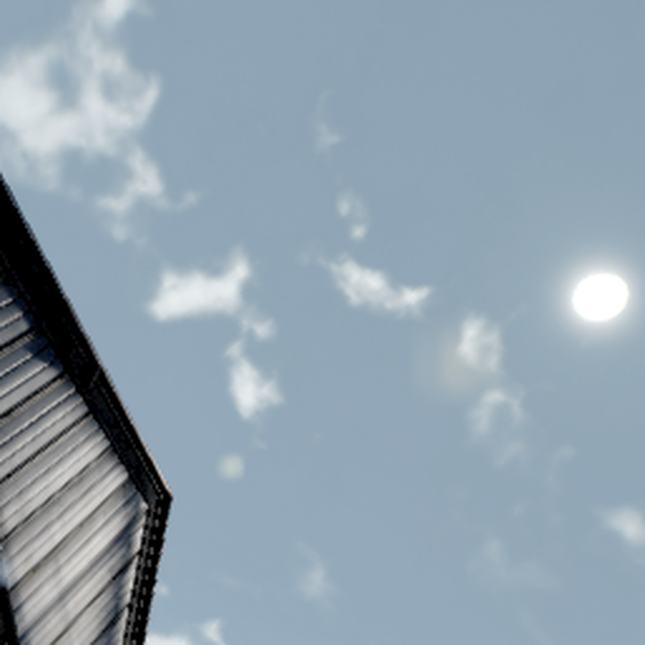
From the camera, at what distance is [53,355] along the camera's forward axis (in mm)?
15716

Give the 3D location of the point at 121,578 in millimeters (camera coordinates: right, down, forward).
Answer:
(-5297, 6570, 19601)

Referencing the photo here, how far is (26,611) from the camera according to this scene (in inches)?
618

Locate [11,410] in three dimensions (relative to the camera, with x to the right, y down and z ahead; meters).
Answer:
(-6.04, 1.58, 14.57)

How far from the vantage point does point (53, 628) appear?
662 inches

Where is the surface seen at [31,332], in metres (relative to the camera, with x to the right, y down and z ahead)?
(-5.68, 0.12, 14.94)

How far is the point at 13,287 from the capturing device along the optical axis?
14.3 meters

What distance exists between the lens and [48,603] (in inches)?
650

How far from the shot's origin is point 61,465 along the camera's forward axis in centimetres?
1640

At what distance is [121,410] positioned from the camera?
17.9 m

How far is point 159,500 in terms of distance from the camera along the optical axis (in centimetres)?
2085

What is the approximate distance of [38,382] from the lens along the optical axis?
1532cm
